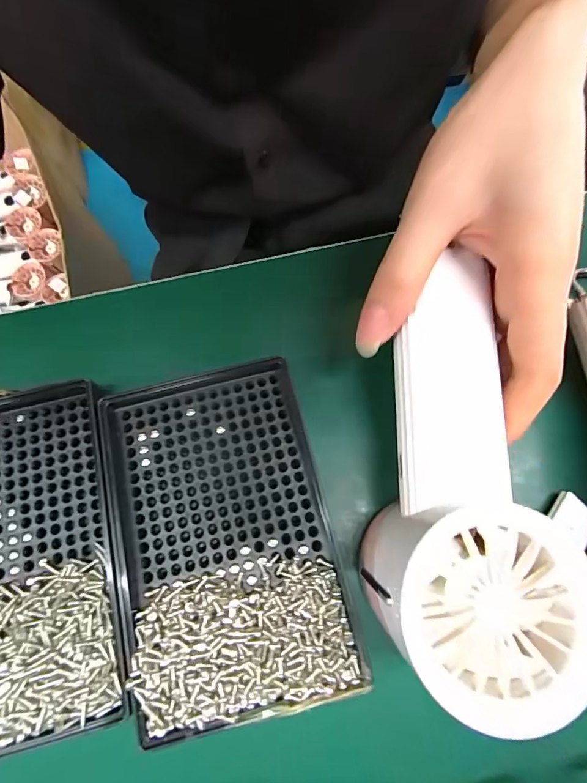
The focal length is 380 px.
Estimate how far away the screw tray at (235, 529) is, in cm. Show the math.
Edge pixels: (176, 381), (260, 720)
True span ≈ 14.6 cm
Span in pixels = sqrt((260 - 176)^2 + (720 - 381)^2) = 349 px
Depth = focal length * true span / span in pixels = 380 * 14.6 / 349 = 15.9 cm
